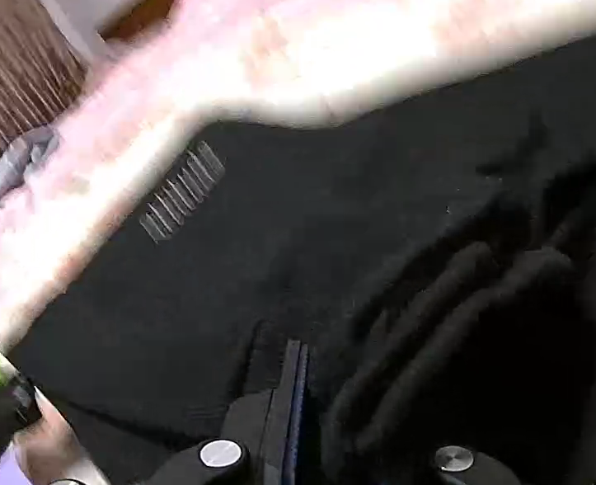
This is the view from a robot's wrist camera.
What's the length of the vector from the point at (463,298) to the surface at (551,481)? The 3D distance between the point at (463,298) and the surface at (551,481) comes to 0.047 m.
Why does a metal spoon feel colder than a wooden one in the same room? Metal conducts heat away from your hand faster than wood does.
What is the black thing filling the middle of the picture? It is a piece of black fabric that looks like clothing, with some folds on the right.
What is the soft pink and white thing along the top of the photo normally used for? Covering a bed
Work out how much farther the surface at (25,77) lies from the camera than the point at (463,298) does. The distance from the camera to the surface at (25,77) exceeds that to the point at (463,298) by 3.677 m.
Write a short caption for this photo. Dark garment lying on a bed
